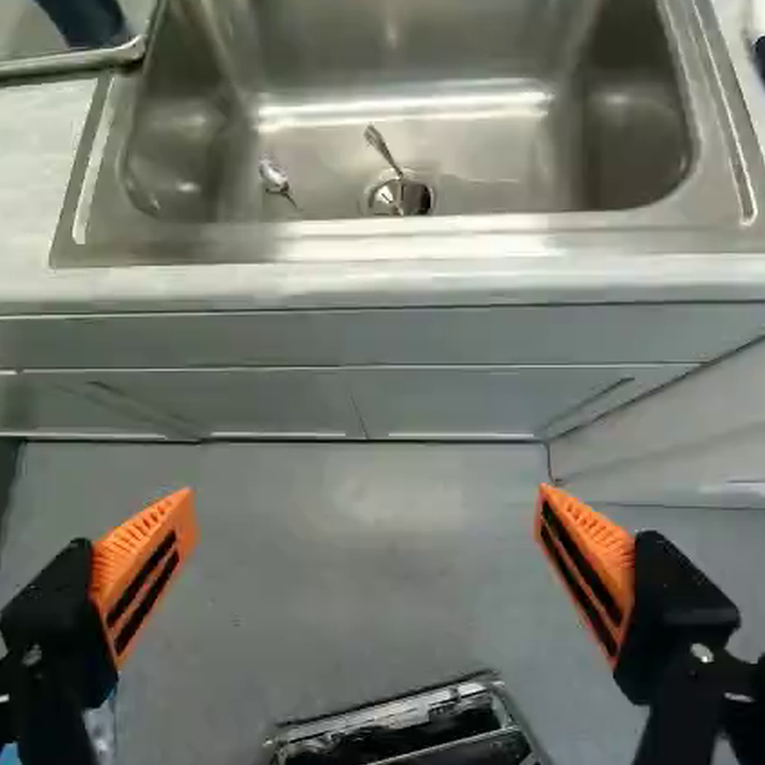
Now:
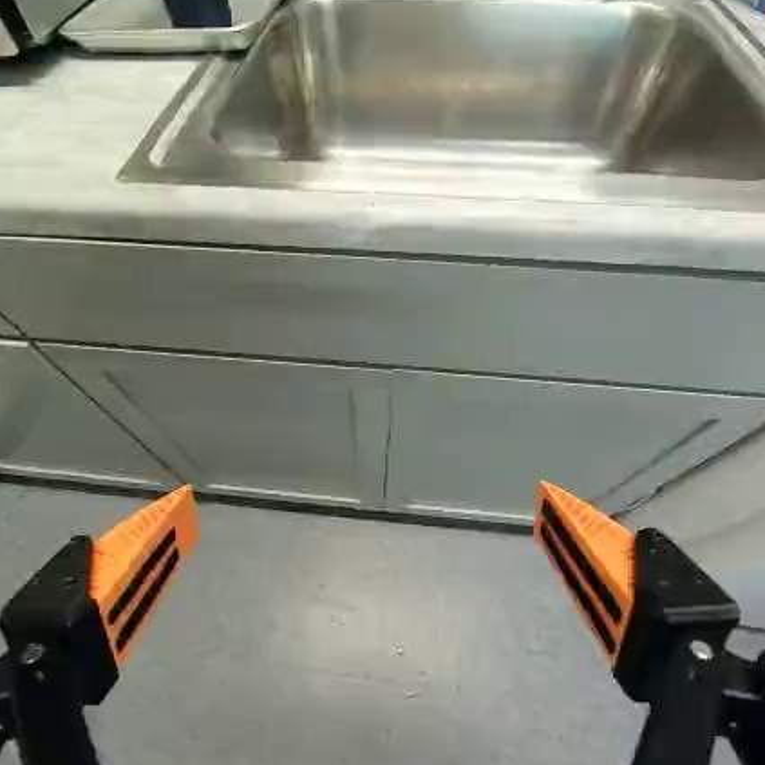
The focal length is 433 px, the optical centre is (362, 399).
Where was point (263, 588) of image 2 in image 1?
[273, 509]
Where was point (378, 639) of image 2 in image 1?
[373, 540]
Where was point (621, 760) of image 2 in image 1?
[571, 614]
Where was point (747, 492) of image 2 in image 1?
[664, 429]
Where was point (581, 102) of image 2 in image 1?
[524, 26]
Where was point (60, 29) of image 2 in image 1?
out of view
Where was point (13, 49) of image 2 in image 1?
out of view
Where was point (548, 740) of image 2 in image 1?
[513, 603]
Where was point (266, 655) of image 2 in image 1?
[283, 560]
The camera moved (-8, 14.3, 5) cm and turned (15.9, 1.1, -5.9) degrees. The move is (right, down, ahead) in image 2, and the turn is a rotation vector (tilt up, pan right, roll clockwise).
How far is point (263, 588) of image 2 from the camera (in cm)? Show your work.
In image 1: (273, 509)
Lens distortion: small
Without the rotation = (273, 509) rotated by (-15.9, -1.1, 5.9) degrees = (234, 639)
Parallax in y = 639 − 588 = 51 px
Pixels from centre = 639 − 399 = 240 px
Depth = (focal length × move down − pixels from centre × move ahead) ÷ parallax = (433 × 14.3 − 240 × 5) ÷ 51 = (6191.9 − 1200) ÷ 51 = 4991.9 ÷ 51 = 97.9 cm
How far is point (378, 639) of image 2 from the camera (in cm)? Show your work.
In image 1: (373, 540)
Lens distortion: small
Without the rotation = (373, 540) rotated by (-15.9, -1.1, 5.9) degrees = (342, 690)
Parallax in y = 690 − 639 = 51 px
Pixels from centre = 690 − 399 = 291 px
Depth = (focal length × move down − pixels from centre × move ahead) ÷ parallax = (433 × 14.3 − 291 × 5) ÷ 51 = (6191.9 − 1455) ÷ 51 = 4736.9 ÷ 51 = 92.9 cm
